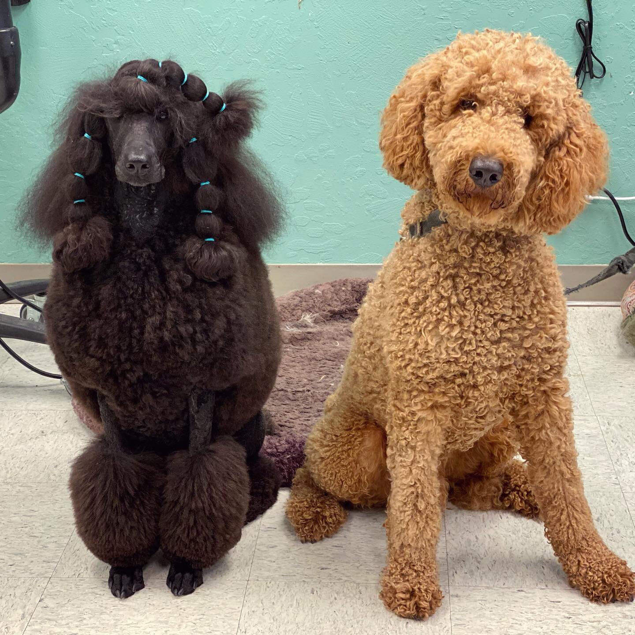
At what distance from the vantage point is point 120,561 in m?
1.46

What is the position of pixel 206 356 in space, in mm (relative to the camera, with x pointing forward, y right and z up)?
(1349, -188, -65)

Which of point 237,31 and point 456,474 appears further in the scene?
point 237,31

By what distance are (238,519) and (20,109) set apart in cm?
162

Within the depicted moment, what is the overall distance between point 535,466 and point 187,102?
85 centimetres

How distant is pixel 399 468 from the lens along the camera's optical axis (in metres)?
1.34

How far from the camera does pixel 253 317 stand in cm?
140

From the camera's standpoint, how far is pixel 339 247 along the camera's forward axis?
2629 millimetres

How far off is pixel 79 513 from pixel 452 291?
776 millimetres

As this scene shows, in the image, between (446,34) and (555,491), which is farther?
(446,34)

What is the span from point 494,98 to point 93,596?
1105mm

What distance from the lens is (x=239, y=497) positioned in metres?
1.46

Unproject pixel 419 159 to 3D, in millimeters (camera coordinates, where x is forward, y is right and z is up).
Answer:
(1209, 153, 239)

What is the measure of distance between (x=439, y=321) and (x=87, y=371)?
1.94ft

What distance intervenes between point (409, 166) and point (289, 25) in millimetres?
1286

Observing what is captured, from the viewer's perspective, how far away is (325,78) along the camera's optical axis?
2.39 meters

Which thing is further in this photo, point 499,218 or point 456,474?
point 456,474

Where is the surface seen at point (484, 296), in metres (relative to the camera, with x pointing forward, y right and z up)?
(1.26, 0.26, 0.03)

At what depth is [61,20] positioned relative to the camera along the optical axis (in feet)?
7.67

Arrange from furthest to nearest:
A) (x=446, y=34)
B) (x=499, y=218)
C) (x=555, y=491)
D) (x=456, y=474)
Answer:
(x=446, y=34), (x=456, y=474), (x=555, y=491), (x=499, y=218)

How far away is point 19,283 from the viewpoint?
234cm

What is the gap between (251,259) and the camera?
56.1 inches

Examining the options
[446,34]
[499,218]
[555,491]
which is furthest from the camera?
[446,34]
